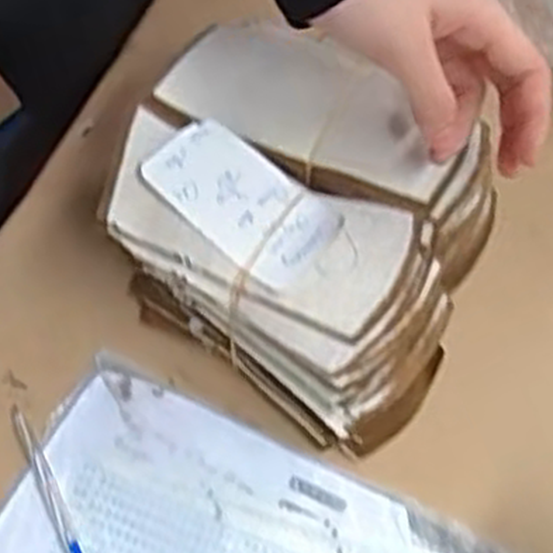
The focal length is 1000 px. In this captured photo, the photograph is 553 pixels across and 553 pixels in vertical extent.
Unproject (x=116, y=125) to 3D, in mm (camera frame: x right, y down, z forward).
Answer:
(-102, -95, 631)

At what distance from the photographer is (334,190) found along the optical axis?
1.657 ft

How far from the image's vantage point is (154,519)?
20.06 inches

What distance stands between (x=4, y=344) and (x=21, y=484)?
85mm

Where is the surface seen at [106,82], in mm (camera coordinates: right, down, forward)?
(-111, -126, 651)

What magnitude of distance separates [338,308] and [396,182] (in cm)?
7.7

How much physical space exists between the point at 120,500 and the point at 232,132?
19.9 centimetres

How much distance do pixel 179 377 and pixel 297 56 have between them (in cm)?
18.6

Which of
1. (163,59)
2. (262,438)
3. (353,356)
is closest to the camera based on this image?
(353,356)

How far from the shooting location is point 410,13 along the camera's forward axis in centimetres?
43.7

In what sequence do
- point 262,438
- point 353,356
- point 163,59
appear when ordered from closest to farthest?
point 353,356, point 262,438, point 163,59

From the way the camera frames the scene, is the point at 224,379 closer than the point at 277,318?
No

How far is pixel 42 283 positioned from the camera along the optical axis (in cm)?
57.6

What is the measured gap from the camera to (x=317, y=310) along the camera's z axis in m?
0.469

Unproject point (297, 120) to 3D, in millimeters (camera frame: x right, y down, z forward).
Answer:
(11, -81, 525)

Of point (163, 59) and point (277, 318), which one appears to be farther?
point (163, 59)

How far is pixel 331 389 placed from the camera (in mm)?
476

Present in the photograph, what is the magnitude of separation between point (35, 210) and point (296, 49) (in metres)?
0.184

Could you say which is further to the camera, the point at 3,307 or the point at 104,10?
the point at 104,10

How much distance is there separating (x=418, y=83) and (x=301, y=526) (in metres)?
0.229

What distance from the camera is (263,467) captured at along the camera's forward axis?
52.6cm

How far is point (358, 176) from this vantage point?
0.507m

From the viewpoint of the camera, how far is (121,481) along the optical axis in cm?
51.9
